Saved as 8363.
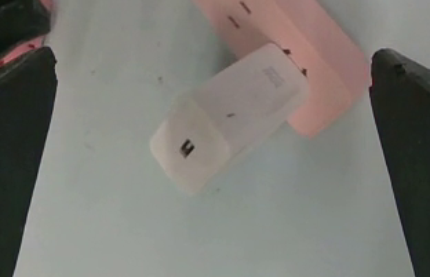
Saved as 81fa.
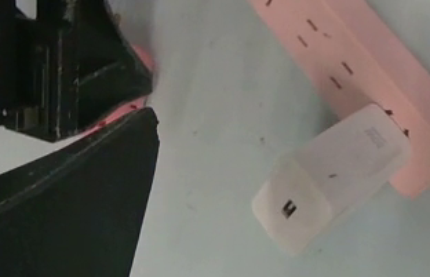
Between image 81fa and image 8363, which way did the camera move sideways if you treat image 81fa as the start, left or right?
right
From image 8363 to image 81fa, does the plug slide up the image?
no
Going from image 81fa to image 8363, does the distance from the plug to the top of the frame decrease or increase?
decrease
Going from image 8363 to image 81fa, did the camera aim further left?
yes
